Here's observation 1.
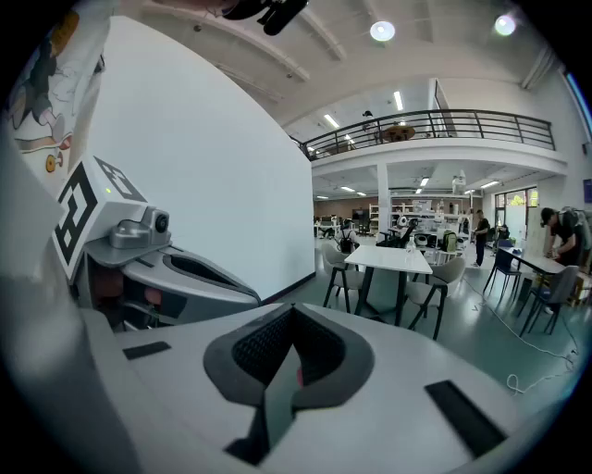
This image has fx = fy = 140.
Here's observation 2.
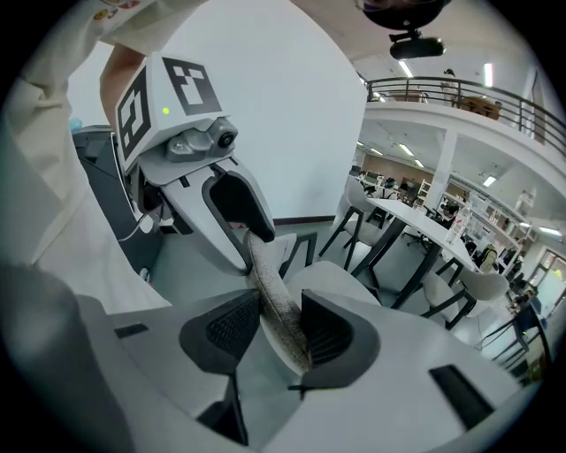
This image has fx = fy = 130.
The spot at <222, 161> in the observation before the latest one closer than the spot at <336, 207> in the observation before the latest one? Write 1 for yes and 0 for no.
1

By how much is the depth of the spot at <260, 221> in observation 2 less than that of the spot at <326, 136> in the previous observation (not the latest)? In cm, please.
369 cm

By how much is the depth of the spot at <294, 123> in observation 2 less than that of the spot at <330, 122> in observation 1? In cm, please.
346 cm

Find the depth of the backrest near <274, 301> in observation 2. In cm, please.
10 cm

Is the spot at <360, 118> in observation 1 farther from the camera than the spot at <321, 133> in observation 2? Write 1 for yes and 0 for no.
1

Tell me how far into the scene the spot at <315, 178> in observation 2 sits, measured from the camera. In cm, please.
160 cm

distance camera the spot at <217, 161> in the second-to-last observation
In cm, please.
111 cm

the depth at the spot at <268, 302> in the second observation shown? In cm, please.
10 cm

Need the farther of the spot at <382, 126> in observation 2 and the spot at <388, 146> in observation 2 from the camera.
the spot at <388, 146> in observation 2

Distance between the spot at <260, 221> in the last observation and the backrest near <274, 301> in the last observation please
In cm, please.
9 cm

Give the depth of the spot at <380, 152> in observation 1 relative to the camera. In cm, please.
275 cm

